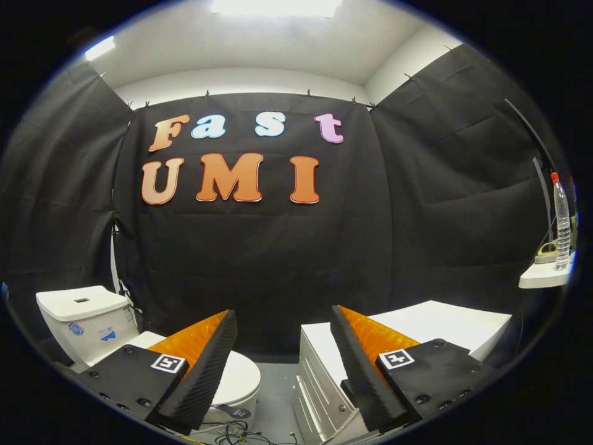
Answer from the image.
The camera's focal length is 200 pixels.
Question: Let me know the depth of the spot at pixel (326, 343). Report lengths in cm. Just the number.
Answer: 44.7

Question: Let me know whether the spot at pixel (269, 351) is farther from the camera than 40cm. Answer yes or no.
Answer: Yes

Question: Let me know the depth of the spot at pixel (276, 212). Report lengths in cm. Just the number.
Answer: 107.4

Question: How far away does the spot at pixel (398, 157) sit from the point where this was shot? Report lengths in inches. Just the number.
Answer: 43.8

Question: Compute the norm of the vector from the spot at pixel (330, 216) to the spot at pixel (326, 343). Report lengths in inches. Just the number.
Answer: 31.3

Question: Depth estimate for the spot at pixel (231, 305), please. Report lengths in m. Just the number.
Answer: 0.996

